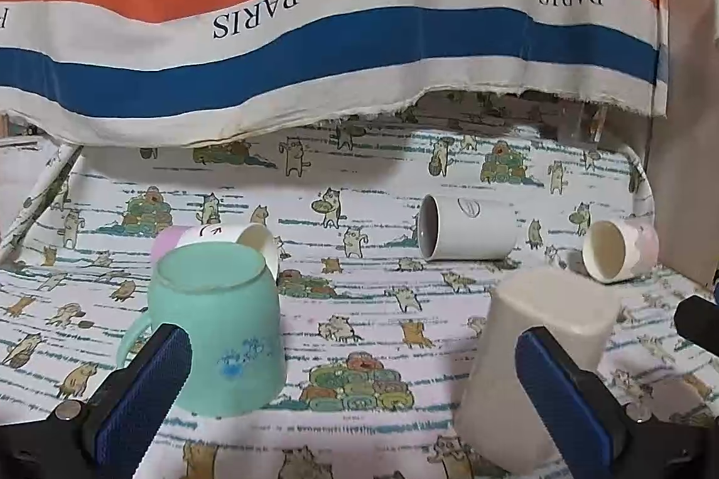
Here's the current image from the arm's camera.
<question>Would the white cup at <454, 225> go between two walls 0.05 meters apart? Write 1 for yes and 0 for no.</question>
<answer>0</answer>
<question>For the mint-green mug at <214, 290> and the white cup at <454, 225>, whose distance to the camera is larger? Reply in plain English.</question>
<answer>The white cup, it's more distant.</answer>
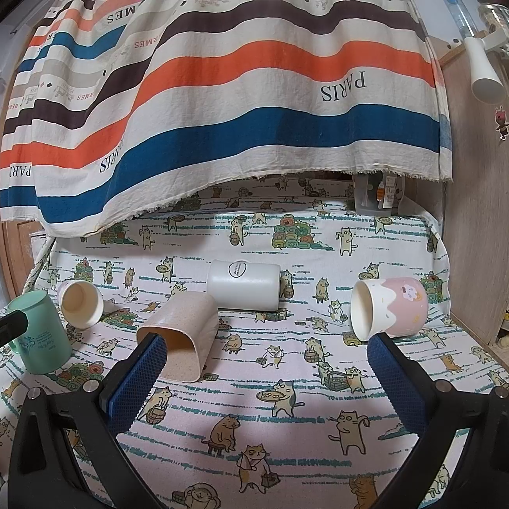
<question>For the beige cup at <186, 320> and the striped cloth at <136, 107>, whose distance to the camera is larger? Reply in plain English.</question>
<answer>The striped cloth, it's more distant.</answer>
